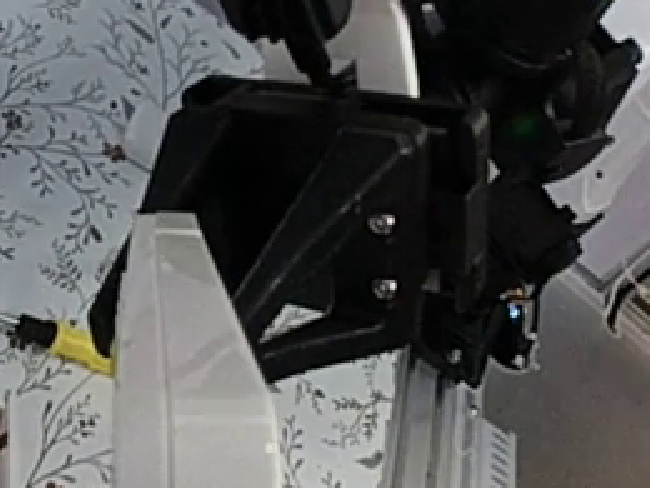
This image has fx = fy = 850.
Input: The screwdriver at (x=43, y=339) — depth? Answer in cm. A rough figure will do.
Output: It's 42 centimeters away.
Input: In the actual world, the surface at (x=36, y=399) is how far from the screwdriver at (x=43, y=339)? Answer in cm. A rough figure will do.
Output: Somewhere around 3 centimeters.
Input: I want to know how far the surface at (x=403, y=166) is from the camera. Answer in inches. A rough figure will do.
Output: Depth: 9 inches.
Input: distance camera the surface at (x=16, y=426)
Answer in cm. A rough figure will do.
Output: It's about 39 centimeters away.
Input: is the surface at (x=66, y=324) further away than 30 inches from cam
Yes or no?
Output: no
